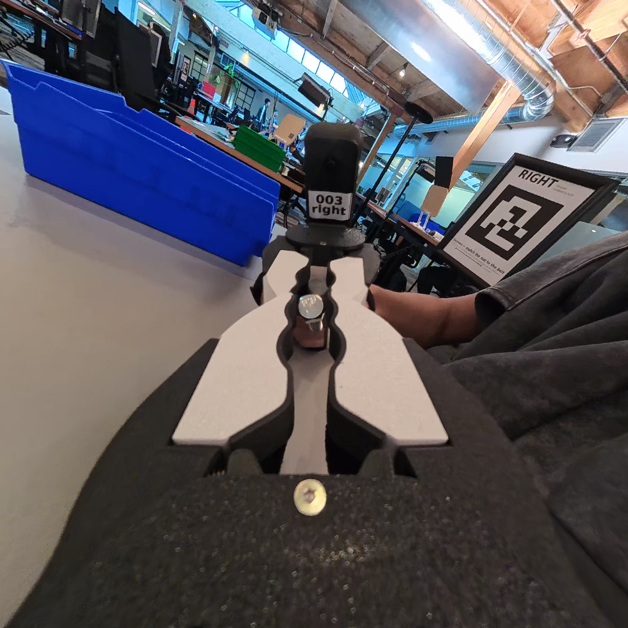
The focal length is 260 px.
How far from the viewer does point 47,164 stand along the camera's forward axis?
29.8 cm

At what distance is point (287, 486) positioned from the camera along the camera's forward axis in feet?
0.165

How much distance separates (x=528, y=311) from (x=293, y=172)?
158.9 centimetres

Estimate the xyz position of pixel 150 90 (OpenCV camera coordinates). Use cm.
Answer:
(-113.4, -155.0, 182.4)

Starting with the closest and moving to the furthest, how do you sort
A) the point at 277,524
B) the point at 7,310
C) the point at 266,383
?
the point at 277,524 < the point at 266,383 < the point at 7,310

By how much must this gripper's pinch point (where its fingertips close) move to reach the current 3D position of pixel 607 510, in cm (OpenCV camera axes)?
(20.4, 14.6, 3.9)

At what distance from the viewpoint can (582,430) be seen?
0.758 ft

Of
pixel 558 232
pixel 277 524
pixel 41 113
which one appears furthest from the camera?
pixel 558 232

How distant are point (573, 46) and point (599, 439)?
4533mm

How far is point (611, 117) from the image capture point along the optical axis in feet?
10.823

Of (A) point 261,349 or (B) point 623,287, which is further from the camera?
(B) point 623,287

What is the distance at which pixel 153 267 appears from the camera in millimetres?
282

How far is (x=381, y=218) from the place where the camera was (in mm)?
3312

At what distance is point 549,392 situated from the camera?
25.5 centimetres

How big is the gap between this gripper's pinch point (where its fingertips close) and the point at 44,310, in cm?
19.2

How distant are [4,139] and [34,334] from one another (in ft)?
1.229

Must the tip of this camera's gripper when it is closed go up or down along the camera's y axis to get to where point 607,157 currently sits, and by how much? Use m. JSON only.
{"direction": "up", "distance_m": 1.878}

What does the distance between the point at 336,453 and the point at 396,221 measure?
125.41 inches

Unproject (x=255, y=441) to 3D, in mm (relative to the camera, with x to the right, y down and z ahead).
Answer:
(-15, 32, 66)

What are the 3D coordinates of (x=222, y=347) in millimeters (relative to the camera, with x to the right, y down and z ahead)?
(-31, 12, 90)

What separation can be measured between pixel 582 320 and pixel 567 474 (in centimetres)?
17.2

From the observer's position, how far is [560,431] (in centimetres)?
24.1

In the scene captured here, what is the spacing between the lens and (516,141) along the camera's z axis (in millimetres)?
4366

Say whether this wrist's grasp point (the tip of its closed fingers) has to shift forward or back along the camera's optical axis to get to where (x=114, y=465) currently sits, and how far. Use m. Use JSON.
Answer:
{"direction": "back", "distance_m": 0.086}

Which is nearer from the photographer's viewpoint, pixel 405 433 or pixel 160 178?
pixel 405 433

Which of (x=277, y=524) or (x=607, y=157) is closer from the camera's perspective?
(x=277, y=524)

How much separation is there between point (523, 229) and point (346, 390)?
0.789m
